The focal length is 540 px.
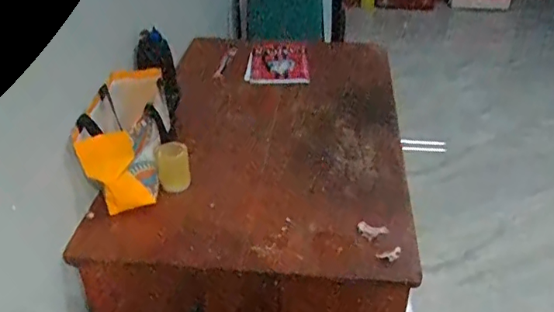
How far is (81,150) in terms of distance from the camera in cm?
100.4

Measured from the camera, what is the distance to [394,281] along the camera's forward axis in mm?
959

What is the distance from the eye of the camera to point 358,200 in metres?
1.05

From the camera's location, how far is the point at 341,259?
979 mm

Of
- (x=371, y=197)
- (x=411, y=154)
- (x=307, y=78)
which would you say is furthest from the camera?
(x=411, y=154)

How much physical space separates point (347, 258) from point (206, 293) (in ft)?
0.97

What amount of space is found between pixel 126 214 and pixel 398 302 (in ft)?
1.83

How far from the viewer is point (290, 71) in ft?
5.25

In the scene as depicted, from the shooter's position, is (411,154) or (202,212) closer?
(202,212)

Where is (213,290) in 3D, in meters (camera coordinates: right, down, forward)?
(-0.125, 0.266, 1.068)

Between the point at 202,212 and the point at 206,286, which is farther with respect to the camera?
the point at 202,212

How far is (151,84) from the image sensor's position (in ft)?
3.70

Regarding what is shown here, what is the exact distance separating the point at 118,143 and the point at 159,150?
0.372 ft

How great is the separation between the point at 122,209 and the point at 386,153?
0.58 m

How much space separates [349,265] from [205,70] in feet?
2.94

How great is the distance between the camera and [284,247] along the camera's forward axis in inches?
40.60

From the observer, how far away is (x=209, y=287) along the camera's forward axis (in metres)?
1.07

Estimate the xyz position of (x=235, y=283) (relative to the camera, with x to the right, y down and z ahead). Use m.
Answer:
(-0.081, 0.249, 1.053)

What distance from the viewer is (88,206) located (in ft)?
3.51

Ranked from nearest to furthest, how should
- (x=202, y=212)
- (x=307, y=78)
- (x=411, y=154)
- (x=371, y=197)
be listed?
(x=371, y=197) < (x=202, y=212) < (x=307, y=78) < (x=411, y=154)

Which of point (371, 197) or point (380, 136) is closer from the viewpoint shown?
point (371, 197)

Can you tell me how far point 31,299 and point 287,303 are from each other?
1.676ft

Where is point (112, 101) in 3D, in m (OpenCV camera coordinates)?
(-0.357, -0.119, 1.175)
